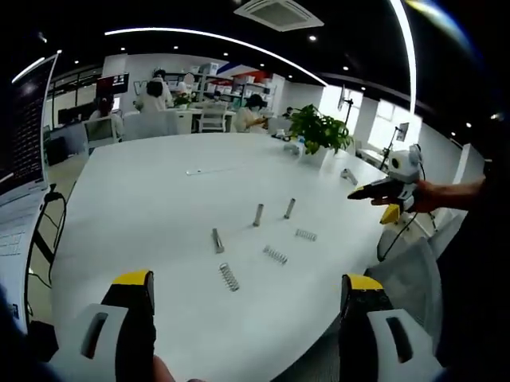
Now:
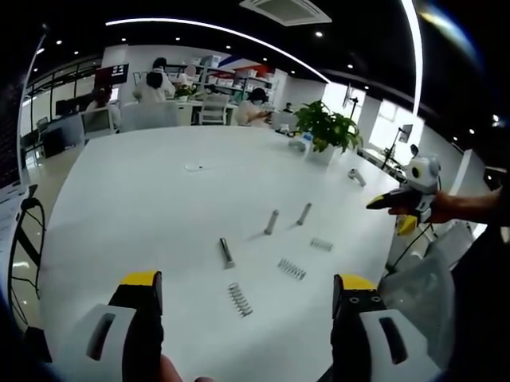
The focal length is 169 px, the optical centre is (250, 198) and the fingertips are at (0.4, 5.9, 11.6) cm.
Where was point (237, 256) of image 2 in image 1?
[227, 243]
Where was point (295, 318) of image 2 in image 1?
[277, 296]
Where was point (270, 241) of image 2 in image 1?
[258, 232]
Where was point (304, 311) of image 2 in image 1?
[286, 290]
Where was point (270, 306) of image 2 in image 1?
[255, 285]
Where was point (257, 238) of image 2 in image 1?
[246, 229]
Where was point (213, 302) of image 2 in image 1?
[206, 280]
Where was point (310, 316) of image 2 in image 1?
[292, 295]
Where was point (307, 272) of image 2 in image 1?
[290, 257]
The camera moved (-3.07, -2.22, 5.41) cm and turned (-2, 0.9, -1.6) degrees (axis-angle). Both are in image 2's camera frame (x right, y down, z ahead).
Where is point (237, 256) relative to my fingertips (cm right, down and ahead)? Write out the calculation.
Match in image 1: (227, 243)
Lens distortion: small
Corrected for the turn = (227, 243) rotated by (2, -0.9, 1.6) degrees = (223, 236)
Parallax in y = 236 - 256 = -20 px
Pixels from centre = 236 - 198 = 38 px
Depth = (focal length × move down - pixels from centre × move ahead) / parallax = (169 × (-2.22) - 38 × 5.41) / (-20) = (-375.18 - 205.58) / (-20) = -580.76 / (-20) = 29.0 cm
Right of the camera ≈ -2.3 cm
Down from the camera ≈ 10.4 cm
From the fingertips = (right, down, depth) - fingertips = (-2.3, 10.4, 29.0) - (0.4, 5.9, 11.6) = (-2.7, 4.5, 17.4) cm
Between the fingers? no
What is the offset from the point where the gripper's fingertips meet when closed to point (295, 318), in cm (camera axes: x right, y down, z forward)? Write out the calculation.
Match in image 1: (277, 296)
Lens distortion: too large to triangulate
Depth by eye ≈ 20.1 cm
Right of the camera ≈ 6.7 cm
Down from the camera ≈ 18.3 cm
From the fingertips = (right, down, depth) - fingertips = (6.7, 18.3, 20.1) - (0.4, 5.9, 11.6) = (6.3, 12.4, 8.5) cm
Between the fingers? no
